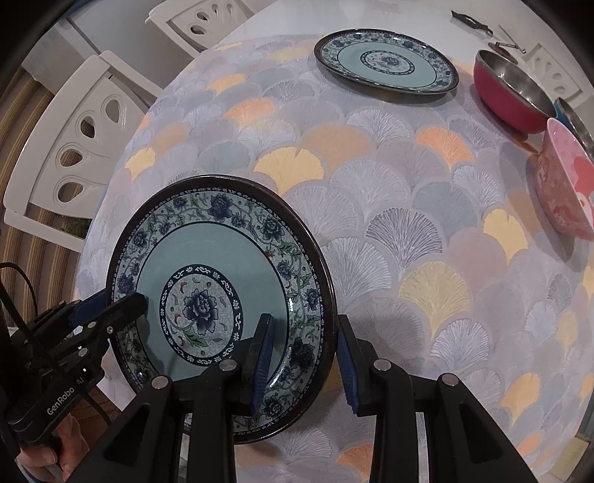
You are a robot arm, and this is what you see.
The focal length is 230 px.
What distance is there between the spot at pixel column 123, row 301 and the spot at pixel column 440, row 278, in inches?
Roughly 8.7 in.
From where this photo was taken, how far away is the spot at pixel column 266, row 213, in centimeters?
12.7 cm.
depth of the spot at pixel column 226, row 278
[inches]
Looks like 5.4 in.
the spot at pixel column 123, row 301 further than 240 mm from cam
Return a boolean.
False
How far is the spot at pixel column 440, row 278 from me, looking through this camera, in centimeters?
That's 13.6 cm.
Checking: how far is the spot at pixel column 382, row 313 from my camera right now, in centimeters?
It's 14.0 cm away.
